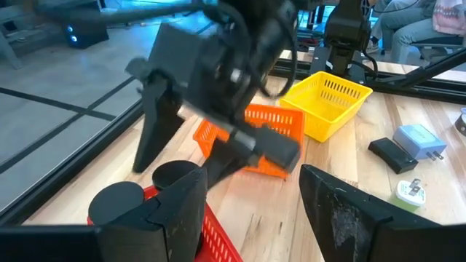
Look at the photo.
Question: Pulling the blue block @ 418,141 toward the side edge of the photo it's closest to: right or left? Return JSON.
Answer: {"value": "right"}

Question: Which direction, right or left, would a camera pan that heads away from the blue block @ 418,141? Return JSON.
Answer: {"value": "left"}

